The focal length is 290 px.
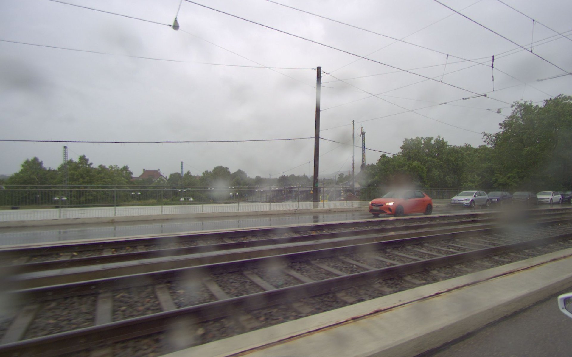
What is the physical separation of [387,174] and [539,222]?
2634cm

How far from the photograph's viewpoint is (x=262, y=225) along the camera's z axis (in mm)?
9493

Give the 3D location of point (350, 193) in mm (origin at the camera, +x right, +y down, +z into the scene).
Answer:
(5771, 1152, 27140)

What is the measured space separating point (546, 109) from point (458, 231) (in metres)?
51.1

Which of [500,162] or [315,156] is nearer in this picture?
[315,156]

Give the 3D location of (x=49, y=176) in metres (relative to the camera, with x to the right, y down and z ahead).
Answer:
(-65.08, -1.10, 79.92)

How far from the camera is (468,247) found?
6.64 metres

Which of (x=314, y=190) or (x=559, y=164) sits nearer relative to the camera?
(x=314, y=190)

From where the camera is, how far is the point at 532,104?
48.4 m

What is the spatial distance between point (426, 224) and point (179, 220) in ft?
37.2

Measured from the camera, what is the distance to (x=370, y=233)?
735 centimetres

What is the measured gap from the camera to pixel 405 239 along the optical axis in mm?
6998

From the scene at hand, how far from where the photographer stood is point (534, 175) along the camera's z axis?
47.8 metres

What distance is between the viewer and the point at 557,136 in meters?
44.7

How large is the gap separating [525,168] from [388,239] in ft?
199

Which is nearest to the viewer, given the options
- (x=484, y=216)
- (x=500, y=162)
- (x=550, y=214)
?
(x=484, y=216)

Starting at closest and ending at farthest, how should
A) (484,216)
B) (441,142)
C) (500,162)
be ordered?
(484,216) → (500,162) → (441,142)

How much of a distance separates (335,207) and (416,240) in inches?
508

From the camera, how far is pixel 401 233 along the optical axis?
7886 millimetres

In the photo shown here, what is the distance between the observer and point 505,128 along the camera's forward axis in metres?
51.4

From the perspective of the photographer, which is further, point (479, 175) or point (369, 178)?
point (479, 175)

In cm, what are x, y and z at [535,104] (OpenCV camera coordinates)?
(4278, -1271, 5081)

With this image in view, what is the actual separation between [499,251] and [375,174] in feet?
103
